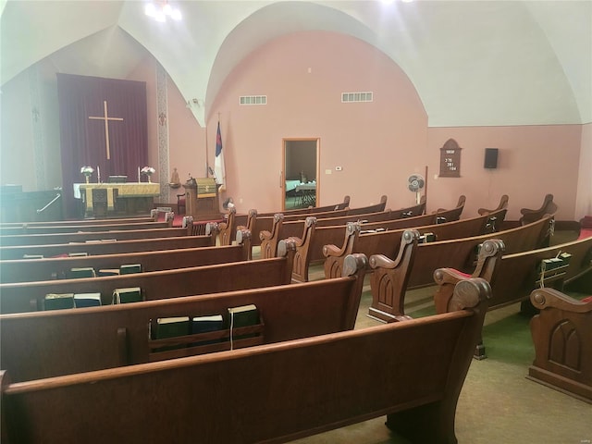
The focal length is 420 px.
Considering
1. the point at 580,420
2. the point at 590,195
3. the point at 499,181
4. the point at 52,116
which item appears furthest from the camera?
the point at 52,116

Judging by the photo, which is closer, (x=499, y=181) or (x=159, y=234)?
(x=159, y=234)

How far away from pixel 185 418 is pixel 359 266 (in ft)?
3.39

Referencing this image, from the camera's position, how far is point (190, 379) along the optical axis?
129 cm

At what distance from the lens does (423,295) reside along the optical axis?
420cm

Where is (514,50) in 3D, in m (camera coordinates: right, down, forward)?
(3.68, -2.88, 7.03)

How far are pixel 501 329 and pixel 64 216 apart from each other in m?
9.52

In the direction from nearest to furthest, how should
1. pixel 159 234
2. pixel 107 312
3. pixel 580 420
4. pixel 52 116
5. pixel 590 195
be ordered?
pixel 107 312
pixel 580 420
pixel 159 234
pixel 590 195
pixel 52 116

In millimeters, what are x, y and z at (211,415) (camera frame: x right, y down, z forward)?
(-276, 632, 1363)

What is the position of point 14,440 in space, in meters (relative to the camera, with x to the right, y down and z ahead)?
(-0.75, 0.58, 1.12)

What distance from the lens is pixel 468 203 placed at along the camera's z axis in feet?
28.0

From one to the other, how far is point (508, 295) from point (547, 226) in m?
1.96

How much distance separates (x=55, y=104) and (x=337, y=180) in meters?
6.80

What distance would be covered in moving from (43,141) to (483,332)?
32.8 ft

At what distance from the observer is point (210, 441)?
138cm

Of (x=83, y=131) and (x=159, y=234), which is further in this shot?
(x=83, y=131)

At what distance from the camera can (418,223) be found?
5.17 m

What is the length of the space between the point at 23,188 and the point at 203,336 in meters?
9.50

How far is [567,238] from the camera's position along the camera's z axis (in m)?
6.98

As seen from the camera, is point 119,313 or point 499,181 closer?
point 119,313

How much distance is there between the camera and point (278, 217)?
4.32 meters

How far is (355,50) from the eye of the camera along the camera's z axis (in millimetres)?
8938

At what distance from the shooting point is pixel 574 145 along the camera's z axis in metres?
7.64
